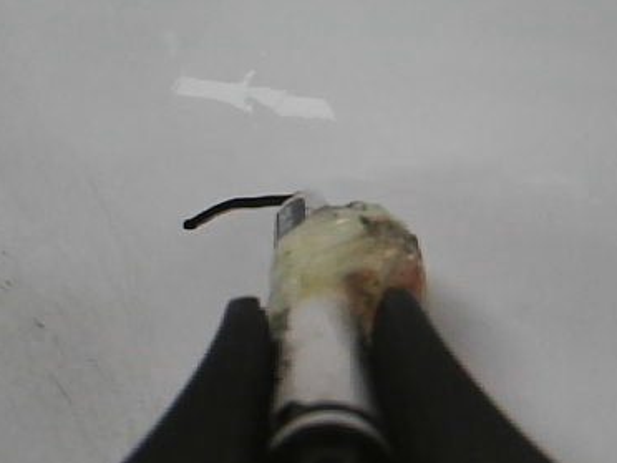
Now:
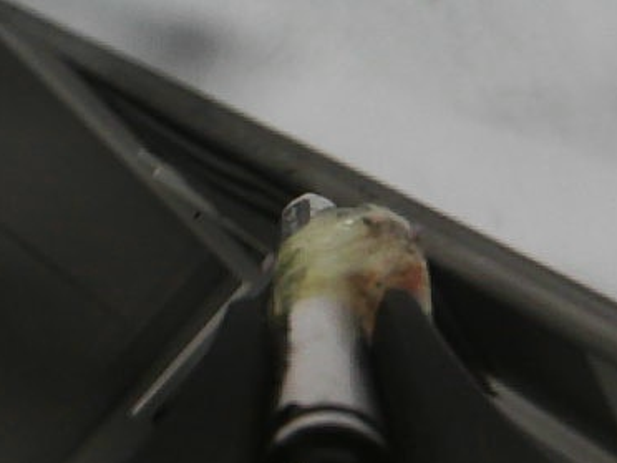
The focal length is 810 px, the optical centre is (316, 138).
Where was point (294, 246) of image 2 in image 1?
moved
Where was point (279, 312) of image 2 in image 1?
on the gripper
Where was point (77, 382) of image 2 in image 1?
out of view
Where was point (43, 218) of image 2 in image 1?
out of view
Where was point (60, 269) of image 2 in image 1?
out of view
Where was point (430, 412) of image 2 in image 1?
on the gripper
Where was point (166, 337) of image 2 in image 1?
out of view
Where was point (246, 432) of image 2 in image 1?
on the gripper
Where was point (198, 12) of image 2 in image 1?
out of view
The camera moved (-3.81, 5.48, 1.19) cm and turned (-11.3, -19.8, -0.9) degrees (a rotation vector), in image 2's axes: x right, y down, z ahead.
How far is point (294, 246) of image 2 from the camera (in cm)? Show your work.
Same point in image 1: it moved, so can't triangulate
Depth ≈ 13.4 cm
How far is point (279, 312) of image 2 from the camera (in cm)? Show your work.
Same point in image 1: it moves with the camera, so can't triangulate
Depth ≈ 11.0 cm
